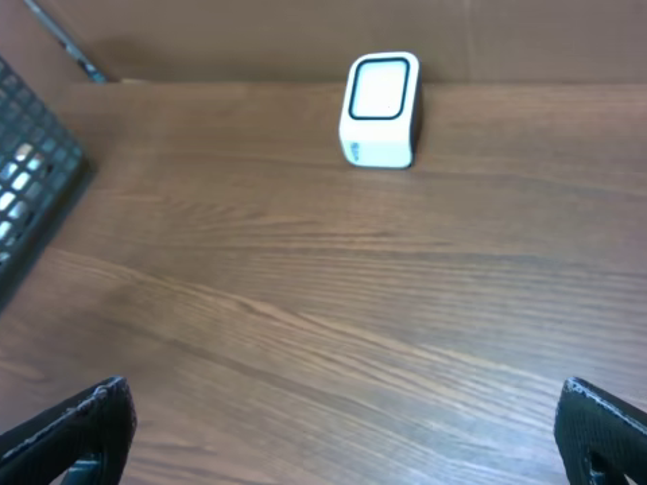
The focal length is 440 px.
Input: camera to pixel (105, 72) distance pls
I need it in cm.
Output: 97.0 centimetres
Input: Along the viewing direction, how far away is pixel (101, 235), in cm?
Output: 68.5 centimetres
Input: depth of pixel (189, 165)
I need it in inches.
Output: 27.8 inches
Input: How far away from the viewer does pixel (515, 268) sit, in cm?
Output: 43.9 centimetres
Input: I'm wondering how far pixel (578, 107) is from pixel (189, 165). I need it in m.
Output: 0.560 metres
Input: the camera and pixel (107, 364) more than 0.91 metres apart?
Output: nope
